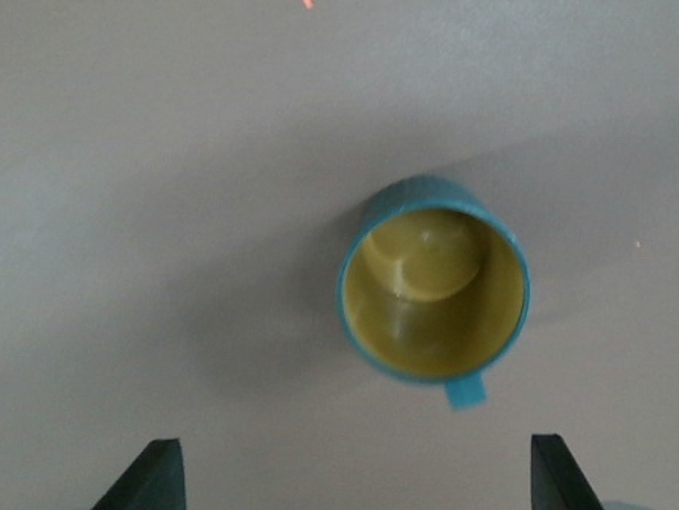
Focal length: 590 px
Operator: What's the length of the vector from the spot at <367, 261> to the spot at <315, 160>?
Options: 0.12 m | 0.03 m | 0.06 m
Robot: 0.06 m
Operator: In this picture, how far from the camera is the spot at <76, 137>?
Options: 3.49 m | 0.34 m | 1.61 m | 0.74 m
Robot: 0.34 m
Operator: Check whether the distance from the camera to the spot at <367, 261> exceeds 0.7 m.
Options: Yes | No
Robot: No
Operator: What depth would a depth sensor at the camera report for the spot at <248, 6>?
Options: 0.15 m | 0.21 m | 0.31 m
Robot: 0.31 m
Operator: how far away is the spot at <315, 160> from the camera in this shot
Options: 0.20 m | 0.33 m | 0.12 m | 0.54 m
Robot: 0.33 m
Operator: Along the viewing direction, how far away is the spot at <644, 218>?
Options: 0.91 m | 0.54 m | 0.32 m | 1.53 m
Robot: 0.32 m
Operator: Let me know whether the spot at <527, 51> is farther from the camera than 0.15 m.
Options: Yes | No
Robot: Yes
Operator: Quick one: depth of the spot at <676, 492>?
Options: 0.36 m | 0.09 m | 0.18 m | 0.71 m
Robot: 0.36 m
